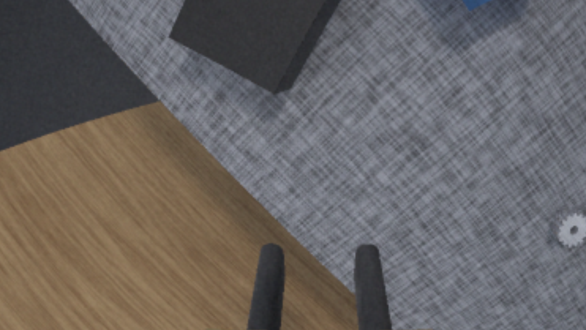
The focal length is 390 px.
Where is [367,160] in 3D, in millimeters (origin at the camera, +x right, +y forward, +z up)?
(75, 390, 5)

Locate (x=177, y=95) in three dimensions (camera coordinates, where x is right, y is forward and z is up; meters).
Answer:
(-0.129, 0.418, 0.079)

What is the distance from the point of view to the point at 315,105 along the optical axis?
387mm

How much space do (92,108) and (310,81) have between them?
1422mm

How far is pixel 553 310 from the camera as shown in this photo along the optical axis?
1.258ft

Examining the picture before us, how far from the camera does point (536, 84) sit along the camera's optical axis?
1.076 ft

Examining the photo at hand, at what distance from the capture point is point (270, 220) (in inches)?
44.62

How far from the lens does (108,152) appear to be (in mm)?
812

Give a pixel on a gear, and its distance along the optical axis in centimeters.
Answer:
(569,226), 33.4 centimeters

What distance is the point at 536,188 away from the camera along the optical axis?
354mm

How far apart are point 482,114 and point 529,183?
0.093 meters

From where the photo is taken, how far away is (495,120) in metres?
0.348

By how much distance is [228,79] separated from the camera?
40.0 centimetres
